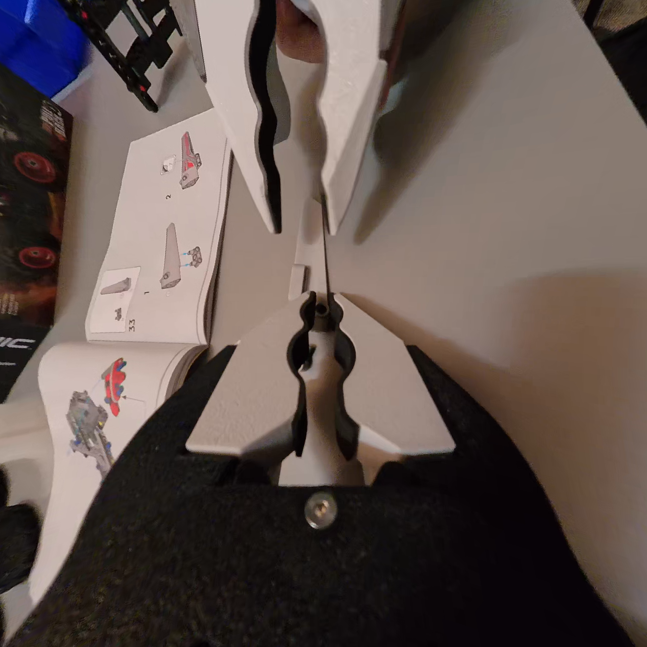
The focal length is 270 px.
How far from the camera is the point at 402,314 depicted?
0.139 m

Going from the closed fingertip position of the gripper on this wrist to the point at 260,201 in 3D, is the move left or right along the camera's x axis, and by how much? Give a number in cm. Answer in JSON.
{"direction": "left", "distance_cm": 3.0}

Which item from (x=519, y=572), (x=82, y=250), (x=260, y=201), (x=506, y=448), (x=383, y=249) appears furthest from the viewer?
(x=82, y=250)

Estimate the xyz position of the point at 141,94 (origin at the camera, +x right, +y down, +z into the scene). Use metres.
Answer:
(-0.162, -0.203, 0.241)

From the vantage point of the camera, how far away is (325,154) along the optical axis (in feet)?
0.576

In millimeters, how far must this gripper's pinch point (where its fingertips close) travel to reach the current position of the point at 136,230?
189

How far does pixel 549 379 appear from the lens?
112 millimetres

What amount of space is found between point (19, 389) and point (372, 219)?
1.135ft

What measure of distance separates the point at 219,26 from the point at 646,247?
0.613 ft

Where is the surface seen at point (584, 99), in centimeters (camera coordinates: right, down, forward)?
(12.2, -10.5, 12.7)

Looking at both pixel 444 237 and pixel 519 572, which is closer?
pixel 519 572

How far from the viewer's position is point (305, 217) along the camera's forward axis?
0.560 ft

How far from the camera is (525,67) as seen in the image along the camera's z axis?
139mm

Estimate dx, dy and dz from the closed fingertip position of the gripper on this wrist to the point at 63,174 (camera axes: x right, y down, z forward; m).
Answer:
(-0.280, -0.146, 0.140)

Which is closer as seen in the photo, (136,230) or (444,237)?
(444,237)

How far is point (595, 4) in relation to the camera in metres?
0.694

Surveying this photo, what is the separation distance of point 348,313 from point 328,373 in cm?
4.6

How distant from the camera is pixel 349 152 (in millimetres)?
111

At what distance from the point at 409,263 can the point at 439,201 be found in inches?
1.44

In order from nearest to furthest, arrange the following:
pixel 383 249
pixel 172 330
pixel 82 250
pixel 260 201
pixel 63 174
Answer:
1. pixel 260 201
2. pixel 383 249
3. pixel 172 330
4. pixel 82 250
5. pixel 63 174

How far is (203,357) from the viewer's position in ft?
0.591

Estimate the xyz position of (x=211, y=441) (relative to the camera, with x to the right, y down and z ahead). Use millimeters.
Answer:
(-27, 28, 65)

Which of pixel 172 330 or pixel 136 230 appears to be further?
pixel 136 230

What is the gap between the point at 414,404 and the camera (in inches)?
2.96

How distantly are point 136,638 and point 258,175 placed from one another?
13.9 cm

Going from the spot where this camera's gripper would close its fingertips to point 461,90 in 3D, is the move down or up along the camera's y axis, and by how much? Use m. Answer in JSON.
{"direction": "up", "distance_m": 0.114}

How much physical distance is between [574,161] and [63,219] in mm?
417
